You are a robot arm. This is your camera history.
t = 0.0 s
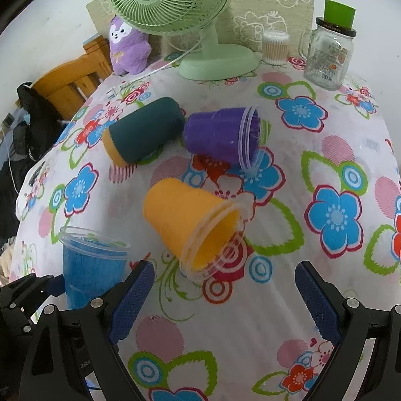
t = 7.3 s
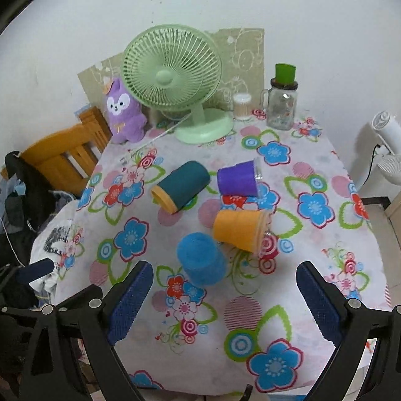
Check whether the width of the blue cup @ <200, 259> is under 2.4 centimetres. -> no
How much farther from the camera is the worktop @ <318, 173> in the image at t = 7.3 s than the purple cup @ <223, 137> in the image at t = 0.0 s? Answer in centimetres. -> 22.0 centimetres
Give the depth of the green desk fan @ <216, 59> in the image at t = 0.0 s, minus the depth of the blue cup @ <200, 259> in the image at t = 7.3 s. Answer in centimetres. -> 6.0 centimetres
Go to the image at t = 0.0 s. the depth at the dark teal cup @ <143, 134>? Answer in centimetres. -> 20.9 centimetres
